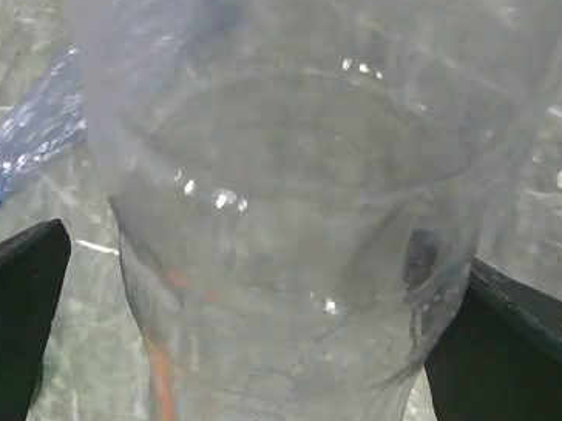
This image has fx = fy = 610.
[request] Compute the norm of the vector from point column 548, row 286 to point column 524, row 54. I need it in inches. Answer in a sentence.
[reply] Point column 548, row 286 and point column 524, row 54 are 4.3 in apart.
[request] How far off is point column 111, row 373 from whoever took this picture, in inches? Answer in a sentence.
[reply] The camera is separated from point column 111, row 373 by 13.8 in.
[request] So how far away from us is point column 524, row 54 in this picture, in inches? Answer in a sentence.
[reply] Measured from the camera, point column 524, row 54 is 11.4 in away.
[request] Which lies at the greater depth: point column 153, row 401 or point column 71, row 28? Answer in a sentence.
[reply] Between point column 153, row 401 and point column 71, row 28, the greater distance from the camera belongs to point column 71, row 28.
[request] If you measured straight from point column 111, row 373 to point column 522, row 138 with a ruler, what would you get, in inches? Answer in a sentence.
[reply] The distance separating point column 111, row 373 and point column 522, row 138 is roughly 10.0 in.
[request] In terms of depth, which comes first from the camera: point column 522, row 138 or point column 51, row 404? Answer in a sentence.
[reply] Of point column 51, row 404 and point column 522, row 138, the one nearer the lens is point column 522, row 138.
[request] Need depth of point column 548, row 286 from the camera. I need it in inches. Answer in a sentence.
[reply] The distance from the camera to point column 548, row 286 comes out to 10.9 in.
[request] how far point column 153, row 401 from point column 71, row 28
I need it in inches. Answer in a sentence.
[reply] Measured point to point, point column 153, row 401 and point column 71, row 28 are 9.6 in apart.
